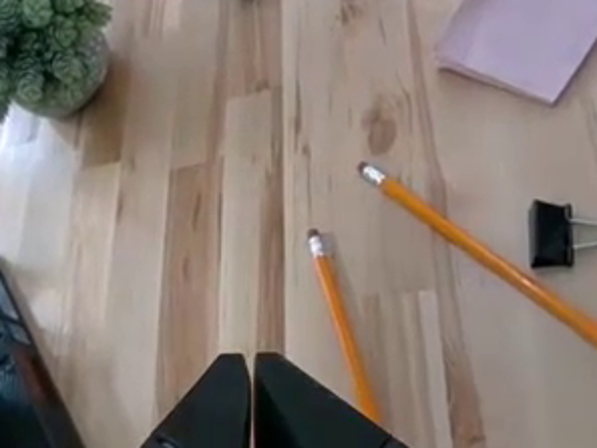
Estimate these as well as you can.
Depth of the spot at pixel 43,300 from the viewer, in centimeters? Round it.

46

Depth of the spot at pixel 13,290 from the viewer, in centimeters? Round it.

47

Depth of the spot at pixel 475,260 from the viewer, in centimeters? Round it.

37

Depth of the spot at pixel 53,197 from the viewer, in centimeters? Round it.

50

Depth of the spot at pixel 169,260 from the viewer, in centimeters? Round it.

44

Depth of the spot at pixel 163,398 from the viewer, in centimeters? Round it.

39

